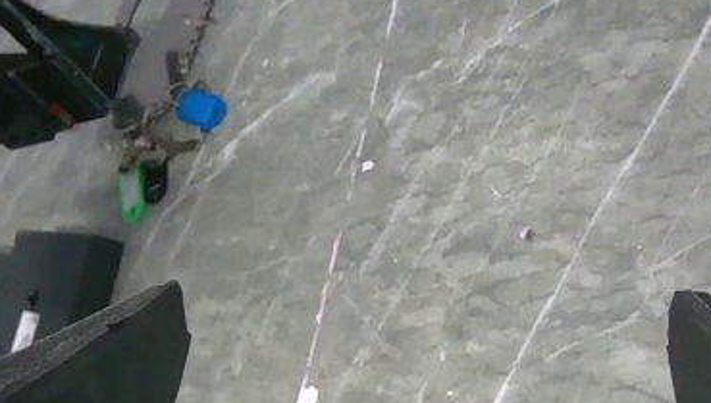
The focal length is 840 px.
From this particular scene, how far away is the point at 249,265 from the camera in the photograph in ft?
1.631

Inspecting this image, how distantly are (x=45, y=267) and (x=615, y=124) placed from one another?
41.0 cm

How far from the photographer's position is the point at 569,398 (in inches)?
13.35

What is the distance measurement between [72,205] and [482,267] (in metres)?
0.374

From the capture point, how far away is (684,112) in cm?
34.1

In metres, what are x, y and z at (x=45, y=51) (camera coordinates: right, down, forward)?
(-0.187, -0.092, 0.535)

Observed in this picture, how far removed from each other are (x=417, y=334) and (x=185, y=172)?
0.757 feet

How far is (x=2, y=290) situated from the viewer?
2.058ft

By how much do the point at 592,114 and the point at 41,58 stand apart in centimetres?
34.8

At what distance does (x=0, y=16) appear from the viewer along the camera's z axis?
525 millimetres

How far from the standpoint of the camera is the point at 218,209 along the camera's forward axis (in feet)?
1.743

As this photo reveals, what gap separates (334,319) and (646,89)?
7.70 inches

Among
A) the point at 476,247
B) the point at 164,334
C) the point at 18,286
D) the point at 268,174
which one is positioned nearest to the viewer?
the point at 164,334

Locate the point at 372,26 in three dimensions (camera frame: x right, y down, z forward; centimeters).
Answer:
(1.1, -10.2, 48.8)

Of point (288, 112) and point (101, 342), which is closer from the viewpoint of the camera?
point (101, 342)

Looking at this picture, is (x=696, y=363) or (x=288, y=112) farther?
(x=288, y=112)

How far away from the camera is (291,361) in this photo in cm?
45.2

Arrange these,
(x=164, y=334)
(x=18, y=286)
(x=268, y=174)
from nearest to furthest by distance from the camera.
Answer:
(x=164, y=334), (x=268, y=174), (x=18, y=286)

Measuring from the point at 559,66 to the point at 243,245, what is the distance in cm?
21.9

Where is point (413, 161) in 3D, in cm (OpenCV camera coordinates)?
(3.1, -2.1, 43.5)

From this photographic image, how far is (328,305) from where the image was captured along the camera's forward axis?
44.5 cm

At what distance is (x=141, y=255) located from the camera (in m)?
0.571

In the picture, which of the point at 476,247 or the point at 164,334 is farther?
the point at 476,247
